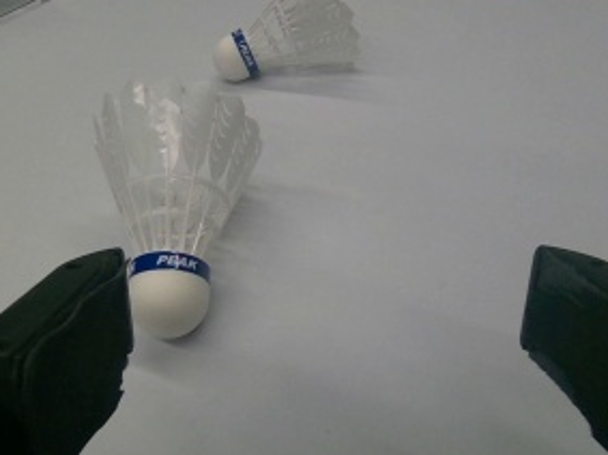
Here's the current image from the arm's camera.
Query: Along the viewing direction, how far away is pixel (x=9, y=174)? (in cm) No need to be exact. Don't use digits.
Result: Twenty-two centimetres.
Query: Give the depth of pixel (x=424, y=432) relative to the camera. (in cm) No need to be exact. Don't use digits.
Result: Thirteen centimetres.
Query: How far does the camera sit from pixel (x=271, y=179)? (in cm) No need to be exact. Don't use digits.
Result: Twenty-one centimetres.
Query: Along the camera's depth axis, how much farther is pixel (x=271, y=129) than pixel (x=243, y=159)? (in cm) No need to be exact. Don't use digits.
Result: Seven centimetres.
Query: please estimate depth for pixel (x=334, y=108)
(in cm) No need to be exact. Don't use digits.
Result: Twenty-five centimetres.
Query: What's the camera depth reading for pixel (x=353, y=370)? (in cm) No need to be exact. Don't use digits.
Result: Fourteen centimetres.
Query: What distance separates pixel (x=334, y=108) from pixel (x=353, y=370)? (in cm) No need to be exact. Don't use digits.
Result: Fifteen centimetres.
